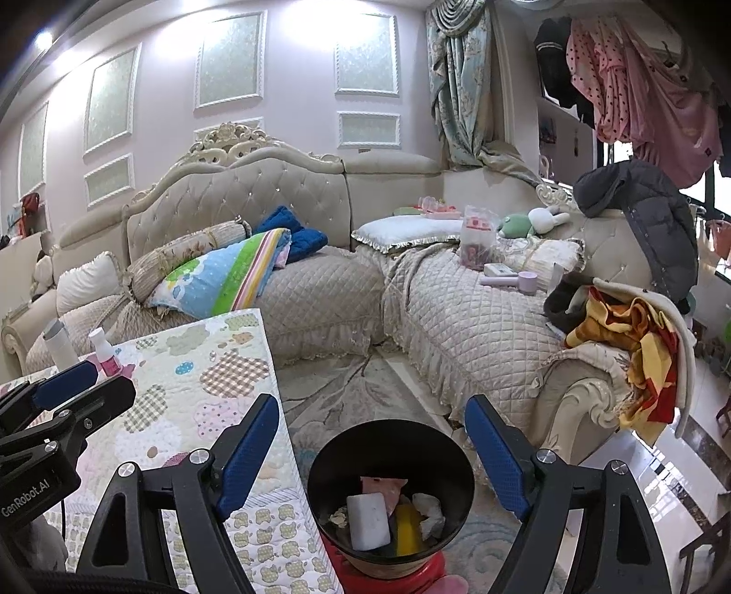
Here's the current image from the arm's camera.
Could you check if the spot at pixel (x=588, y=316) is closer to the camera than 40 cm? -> nope
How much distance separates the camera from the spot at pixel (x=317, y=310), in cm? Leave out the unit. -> 118
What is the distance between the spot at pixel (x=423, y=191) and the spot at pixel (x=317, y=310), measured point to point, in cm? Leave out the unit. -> 125
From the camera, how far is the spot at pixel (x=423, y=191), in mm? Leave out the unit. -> 1820
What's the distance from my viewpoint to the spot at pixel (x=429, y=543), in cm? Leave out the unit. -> 33
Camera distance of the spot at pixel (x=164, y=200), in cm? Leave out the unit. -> 123
